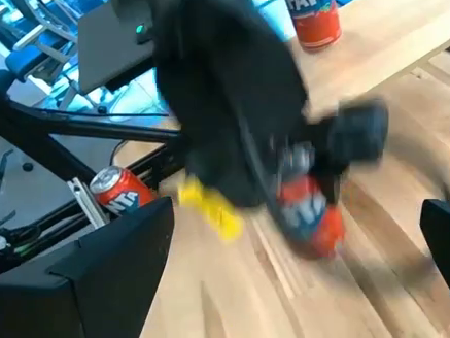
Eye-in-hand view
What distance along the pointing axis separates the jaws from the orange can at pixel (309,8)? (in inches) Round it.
15
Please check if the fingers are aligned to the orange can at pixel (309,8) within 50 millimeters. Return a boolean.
false
